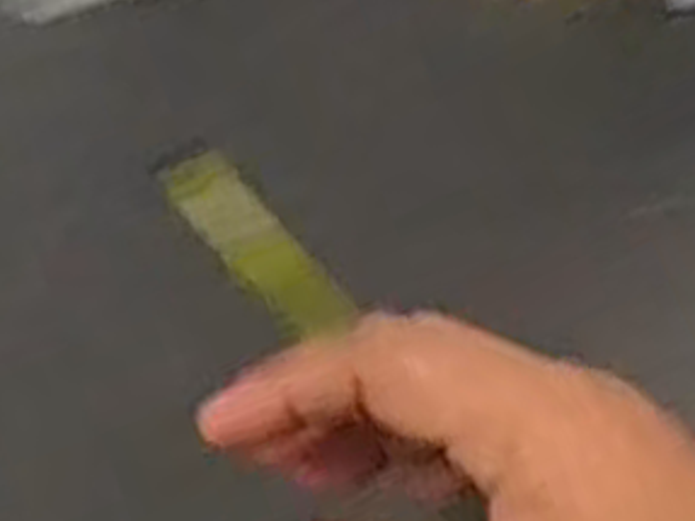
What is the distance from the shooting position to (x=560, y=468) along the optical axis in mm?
297

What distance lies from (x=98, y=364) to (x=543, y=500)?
0.746 feet

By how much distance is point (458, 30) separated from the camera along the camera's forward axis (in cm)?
70.5

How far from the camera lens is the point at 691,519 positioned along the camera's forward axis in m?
0.292

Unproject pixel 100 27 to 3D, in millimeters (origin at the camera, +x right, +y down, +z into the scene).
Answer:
(-98, -93, 694)

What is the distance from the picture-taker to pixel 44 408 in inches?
19.19

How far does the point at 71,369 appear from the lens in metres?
0.497

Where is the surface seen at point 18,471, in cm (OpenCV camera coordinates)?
(-8.9, 5.7, 47.3)

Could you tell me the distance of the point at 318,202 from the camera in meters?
0.709

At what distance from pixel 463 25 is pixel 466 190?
6.9cm

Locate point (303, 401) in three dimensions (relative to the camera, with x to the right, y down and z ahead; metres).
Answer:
(-0.008, 0.026, 0.321)

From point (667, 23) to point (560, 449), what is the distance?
422 millimetres

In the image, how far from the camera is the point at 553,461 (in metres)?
0.298

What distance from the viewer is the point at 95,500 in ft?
1.531

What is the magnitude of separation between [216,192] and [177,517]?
0.421ft

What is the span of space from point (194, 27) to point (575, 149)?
6.42 inches

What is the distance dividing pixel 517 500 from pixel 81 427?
20.8 cm

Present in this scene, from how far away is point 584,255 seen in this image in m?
0.700
